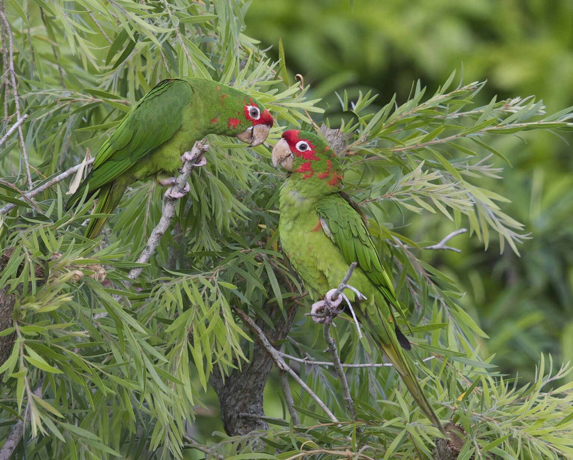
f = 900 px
Question: Could you estimate how far the thin bare branch at pixel (344, 365) is from the camera? Reply in plain English.
Answer: Somewhere near 34 in.

Question: length the thin bare branch at pixel (344, 365) please
Reply in plain English.
Answer: About 6 in, I think.

Question: Is the parrot with lowered head at pixel (336, 247) more than 1.5 in in width? True or false?
Answer: true

